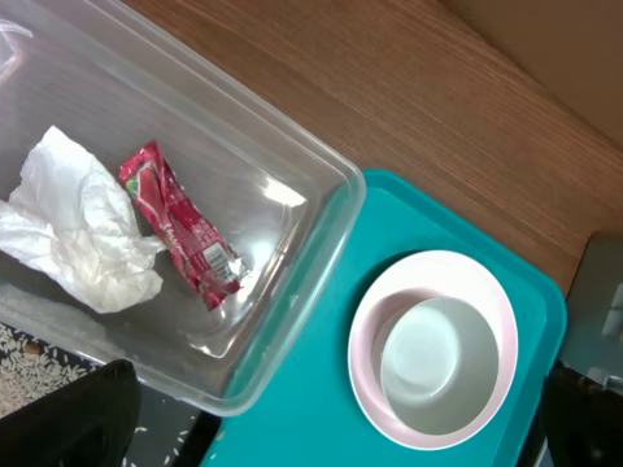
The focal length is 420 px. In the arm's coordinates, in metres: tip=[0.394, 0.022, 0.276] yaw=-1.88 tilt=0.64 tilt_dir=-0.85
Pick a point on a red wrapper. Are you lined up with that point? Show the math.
Red wrapper: pixel (207, 261)
Going straight down, the gripper lands at: (223, 300)
Gap right in the image ≈ -0.015 m
Gap up in the image ≈ 0.032 m
Image right, in the arm's axes = (cos(yaw), sin(yaw)) = (cos(-1.88), sin(-1.88)) = (-0.304, -0.953)
Image up, in the arm's axes = (-sin(yaw), cos(yaw)) = (0.953, -0.304)
Move = gap right × image right + gap up × image up = -0.015 × (-0.304, -0.953) + 0.032 × (0.953, -0.304) = (0.035, 0.005) m
New position = tip + move = (0.394, 0.022) + (0.035, 0.005) = (0.429, 0.027) m
Length of the move = √(0.035² + 0.005²) = 0.035 m
Lined up (within 0.02 m)? 0.035 ≥ 0.02, so no
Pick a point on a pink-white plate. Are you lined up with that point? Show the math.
Pink-white plate: pixel (438, 273)
Going straight down, the gripper lands at: (223, 300)
Gap right in the image ≈ 0.203 m
Gap up in the image ≈ 0.025 m
Image right, in the arm's axes = (cos(yaw), sin(yaw)) = (cos(-1.88), sin(-1.88)) = (-0.304, -0.953)
Image up, in the arm's axes = (-sin(yaw), cos(yaw)) = (0.953, -0.304)
Move = gap right × image right + gap up × image up = 0.203 × (-0.304, -0.953) + 0.025 × (0.953, -0.304) = (-0.038, -0.201) m
New position = tip + move = (0.394, 0.022) + (-0.038, -0.201) = (0.356, -0.179) m
Length of the move = √((-0.038)² + (-0.201)²) = 0.205 m
Lined up (within 0.02 m)? 0.205 ≥ 0.02, so no
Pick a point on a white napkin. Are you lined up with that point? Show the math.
White napkin: pixel (62, 226)
Going straight down, the gripper lands at: (223, 300)
Gap right in the image ≈ -0.110 m
Gap up in the image ≈ 0.053 m
Image right, in the arm's axes = (cos(yaw), sin(yaw)) = (cos(-1.88), sin(-1.88)) = (-0.304, -0.953)
Image up, in the arm's axes = (-sin(yaw), cos(yaw)) = (0.953, -0.304)
Move = gap right × image right + gap up × image up = -0.110 × (-0.304, -0.953) + 0.053 × (0.953, -0.304) = (0.084, 0.089) m
New position = tip + move = (0.394, 0.022) + (0.084, 0.089) = (0.478, 0.111) m
Length of the move = √(0.084² + 0.089²) = 0.122 m
Lined up (within 0.02 m)? 0.122 ≥ 0.02, so no
